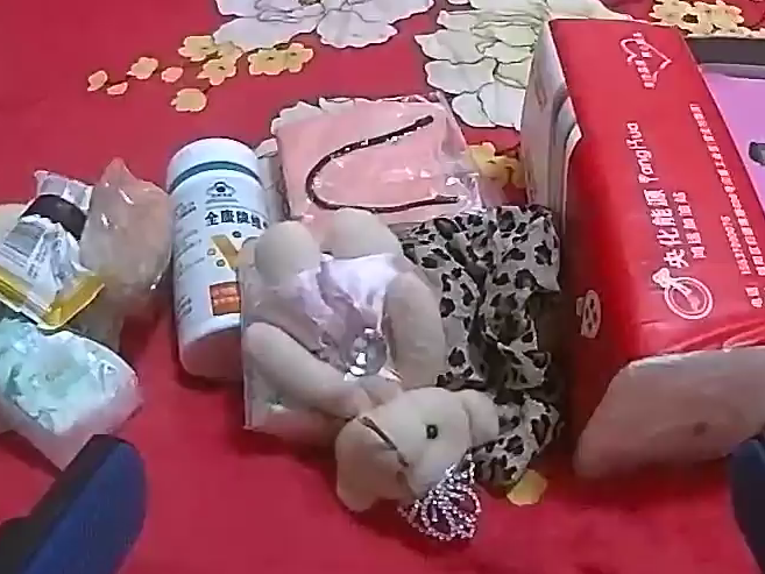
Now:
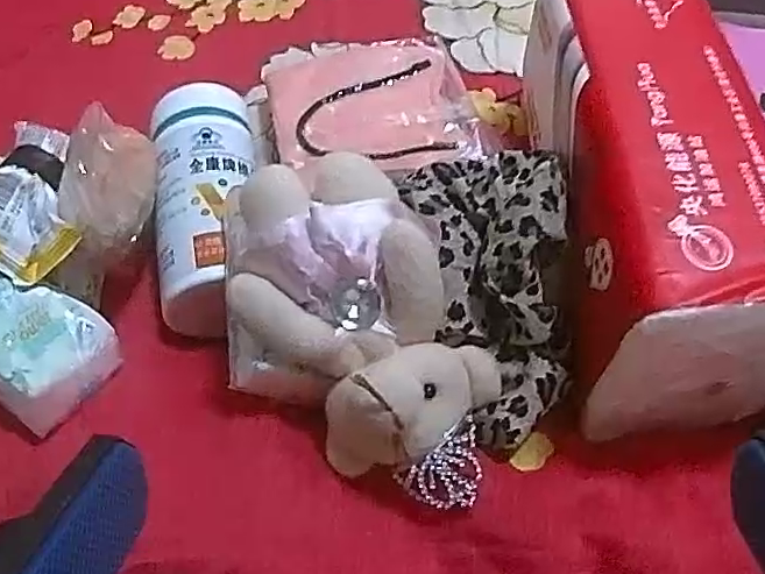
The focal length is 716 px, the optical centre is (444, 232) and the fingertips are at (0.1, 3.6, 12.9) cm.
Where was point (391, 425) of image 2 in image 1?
[396, 463]
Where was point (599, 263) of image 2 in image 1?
[588, 313]
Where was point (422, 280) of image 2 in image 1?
[424, 330]
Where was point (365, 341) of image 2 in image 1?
[371, 386]
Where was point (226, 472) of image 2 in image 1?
[242, 505]
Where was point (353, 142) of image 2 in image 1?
[360, 196]
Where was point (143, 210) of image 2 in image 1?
[162, 260]
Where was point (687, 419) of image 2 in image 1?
[674, 457]
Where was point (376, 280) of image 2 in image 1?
[383, 329]
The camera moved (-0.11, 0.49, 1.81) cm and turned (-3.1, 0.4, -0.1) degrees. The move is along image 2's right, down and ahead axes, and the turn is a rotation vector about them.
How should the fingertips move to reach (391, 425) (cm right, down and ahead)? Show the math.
Match in image 1: (396, 463)
Lens distortion: small
Without the rotation = (396, 463) rotated by (3.1, -0.4, 0.1) degrees = (391, 421)
Shift in y = 421 - 425 = -4 px, too small to triangulate
Depth by eye ≈ 20.9 cm
Right of the camera ≈ -1.6 cm
Down from the camera ≈ 5.8 cm
Offset = (right, down, depth) - fingertips = (-1.6, 5.8, 20.9) - (0.1, 3.6, 12.9) = (-1.7, 2.2, 8.0) cm
Between the fingers? no
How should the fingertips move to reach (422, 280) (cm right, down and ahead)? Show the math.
Match in image 1: (424, 330)
Lens distortion: too large to triangulate
Depth by eye ≈ 21.9 cm
Right of the camera = (x - centre x) × depth / focal length = (422 - 444) × 21.9 / 716 = -0.7 cm
Down from the camera = (y - centre y) × depth / focal length = (280 - 232) × 21.9 / 716 = 1.5 cm
Offset = (right, down, depth) - fingertips = (-0.7, 1.5, 21.9) - (0.1, 3.6, 12.9) = (-0.8, -2.1, 9.0) cm
Between the fingers? no
